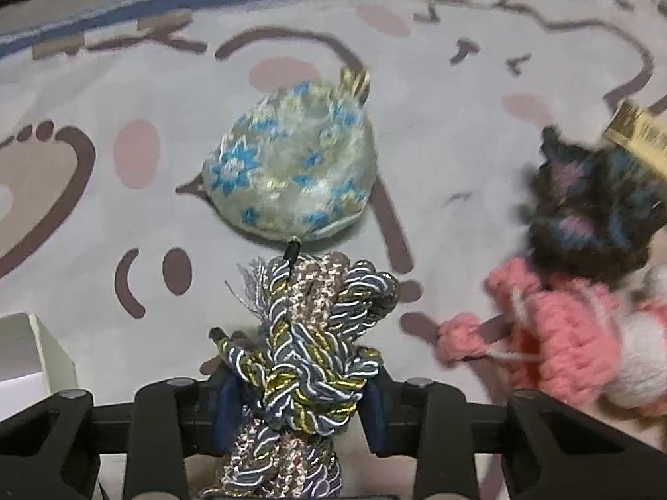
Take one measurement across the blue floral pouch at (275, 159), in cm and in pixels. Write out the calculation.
True size ≈ 8.7 cm
Opposite edges: (202, 167), (375, 150)
Size in pixels = sqrt((375 - 202)^2 + (167 - 150)^2) = 174 px
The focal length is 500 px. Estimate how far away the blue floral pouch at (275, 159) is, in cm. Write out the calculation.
Distance from the camera = focal length * true size / size in pixels = 500 * 8.7 / 174 = 25.0 cm
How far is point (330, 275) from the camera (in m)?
0.147
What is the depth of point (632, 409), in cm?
19.0
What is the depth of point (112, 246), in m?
0.233
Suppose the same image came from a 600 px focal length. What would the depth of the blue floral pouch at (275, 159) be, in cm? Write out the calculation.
Distance from the camera = focal length * true size / size in pixels = 600 * 8.7 / 174 = 30.0 cm
